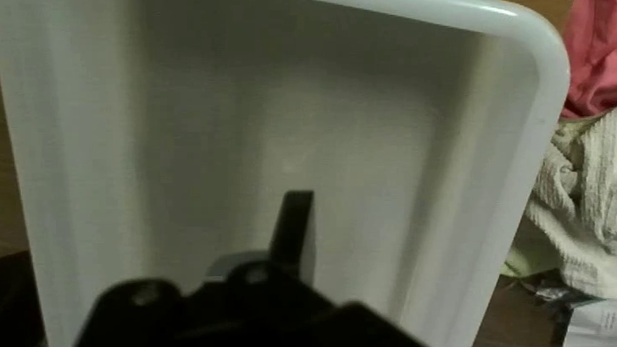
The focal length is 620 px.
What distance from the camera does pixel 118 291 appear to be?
11.3 cm

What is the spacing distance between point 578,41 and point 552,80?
0.376 m

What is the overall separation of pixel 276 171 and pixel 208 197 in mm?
51

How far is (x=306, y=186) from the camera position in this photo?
1.476 feet

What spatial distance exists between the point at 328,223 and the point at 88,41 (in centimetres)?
22.2

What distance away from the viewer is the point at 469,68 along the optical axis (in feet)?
1.118

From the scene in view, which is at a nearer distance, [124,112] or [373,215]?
[124,112]

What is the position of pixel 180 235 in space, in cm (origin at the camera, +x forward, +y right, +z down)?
(46.4, -9.1, 4.4)

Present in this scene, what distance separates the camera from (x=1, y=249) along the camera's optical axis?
3.132 feet

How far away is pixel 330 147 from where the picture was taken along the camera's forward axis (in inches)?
16.80

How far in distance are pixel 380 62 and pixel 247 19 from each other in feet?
0.267

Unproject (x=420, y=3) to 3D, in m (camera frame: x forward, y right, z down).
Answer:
(0.258, 0.048, -0.072)

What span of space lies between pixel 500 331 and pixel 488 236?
59.6 cm

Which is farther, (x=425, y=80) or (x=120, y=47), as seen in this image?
(x=425, y=80)

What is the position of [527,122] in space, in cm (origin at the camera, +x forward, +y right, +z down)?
(28.1, 10.2, -2.4)

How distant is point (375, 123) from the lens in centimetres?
40.9

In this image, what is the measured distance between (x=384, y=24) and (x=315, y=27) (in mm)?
40

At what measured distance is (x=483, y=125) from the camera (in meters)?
0.333

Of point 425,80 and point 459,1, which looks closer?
point 459,1

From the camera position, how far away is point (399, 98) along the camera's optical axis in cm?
39.3

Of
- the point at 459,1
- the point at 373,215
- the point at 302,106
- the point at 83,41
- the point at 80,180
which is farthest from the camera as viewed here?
the point at 373,215

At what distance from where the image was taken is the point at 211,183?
43.9 cm

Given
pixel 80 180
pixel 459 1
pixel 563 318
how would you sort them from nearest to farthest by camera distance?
pixel 459 1 → pixel 80 180 → pixel 563 318
